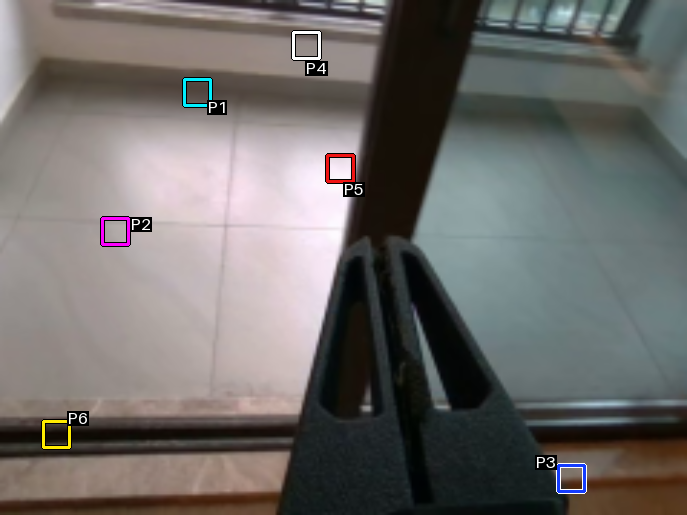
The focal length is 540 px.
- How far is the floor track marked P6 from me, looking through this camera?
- about 1.15 m
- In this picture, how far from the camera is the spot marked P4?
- about 2.46 m
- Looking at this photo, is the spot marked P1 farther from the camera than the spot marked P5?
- yes
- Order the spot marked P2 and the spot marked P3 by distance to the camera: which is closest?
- the spot marked P3
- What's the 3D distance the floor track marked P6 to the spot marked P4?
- about 1.93 m
